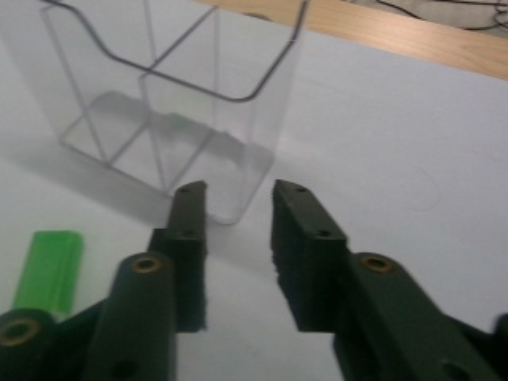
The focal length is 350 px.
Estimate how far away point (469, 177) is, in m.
0.20
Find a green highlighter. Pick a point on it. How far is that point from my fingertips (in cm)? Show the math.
Where the fingertips would meet: pixel (236, 210), depth ≈ 11.2 cm
Green highlighter: pixel (46, 284), depth ≈ 15.3 cm
Forward = object depth - fingertip depth = 15.3 - 11.2 = 4.1 cm
Right of the fingertips ≈ -8.1 cm
Down from the fingertips ≈ 3.6 cm
Total distance = √(forward² + right² + down²) = √(4.1² + (-8.1)² + 3.6²) = 9.8 cm
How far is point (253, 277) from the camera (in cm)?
16.9
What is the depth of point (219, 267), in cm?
17.2
